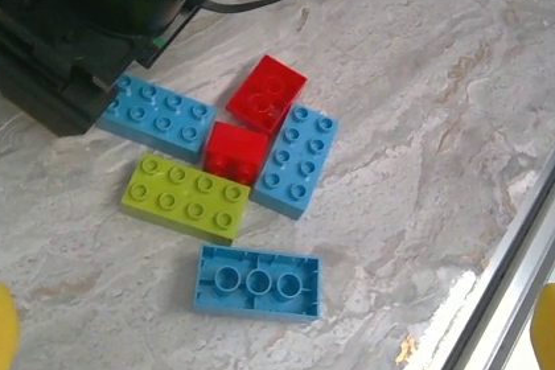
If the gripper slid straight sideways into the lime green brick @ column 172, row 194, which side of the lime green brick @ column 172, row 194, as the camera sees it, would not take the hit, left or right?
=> left
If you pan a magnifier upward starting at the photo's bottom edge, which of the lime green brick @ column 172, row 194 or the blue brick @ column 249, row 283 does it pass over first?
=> the blue brick
